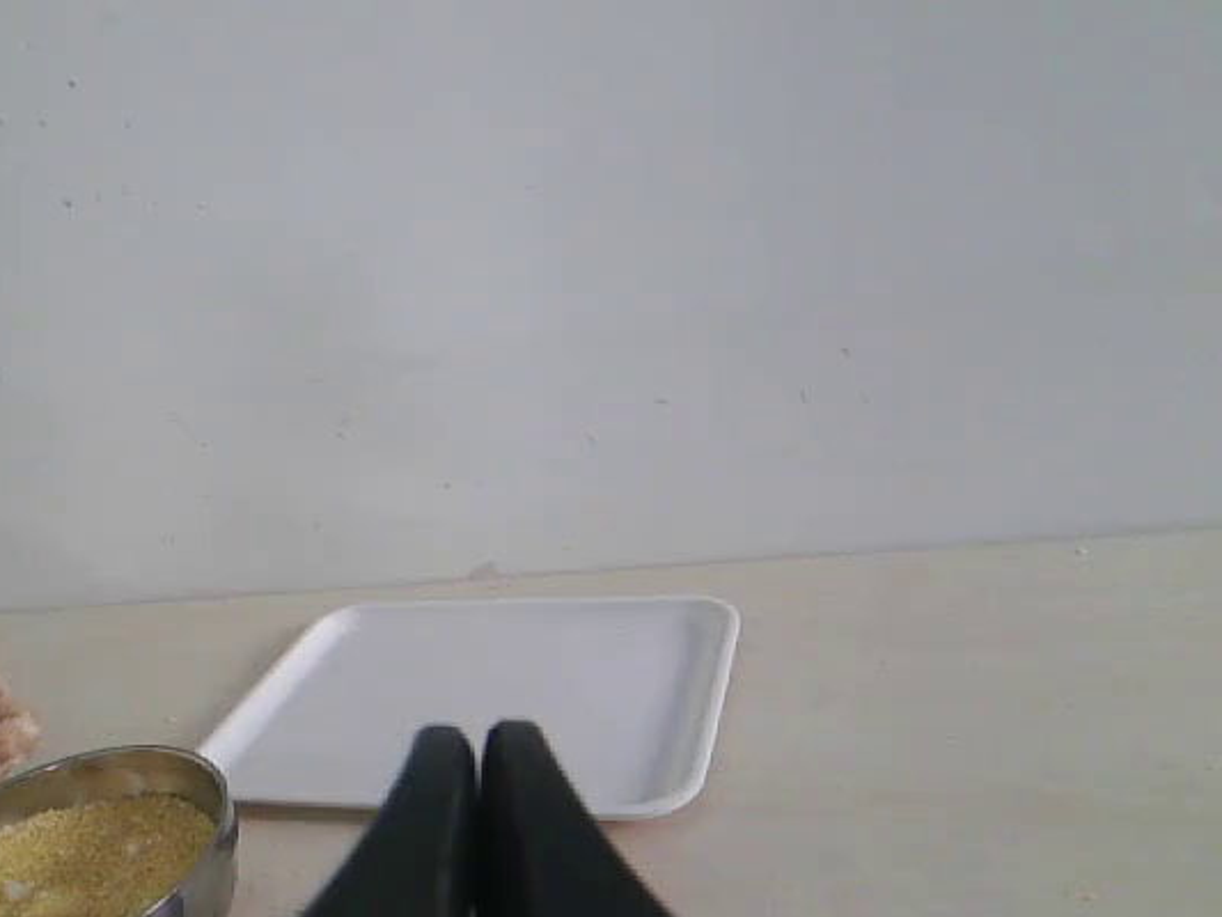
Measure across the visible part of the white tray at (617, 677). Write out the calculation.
Real size ≈ 25.9 cm
Opposite edges: (235, 709), (721, 709)
Size in pixels = 721 − 235 = 486 px
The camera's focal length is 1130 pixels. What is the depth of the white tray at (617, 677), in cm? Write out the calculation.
Depth = focal length × real size / size in pixels = 1130 × 25.9 / 486 = 60.2 cm
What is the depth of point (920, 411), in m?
0.629
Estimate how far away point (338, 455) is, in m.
0.721
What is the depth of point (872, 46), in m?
0.549
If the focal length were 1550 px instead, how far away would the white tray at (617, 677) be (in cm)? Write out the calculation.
Depth = focal length × real size / size in pixels = 1550 × 25.9 / 486 = 82.6 cm
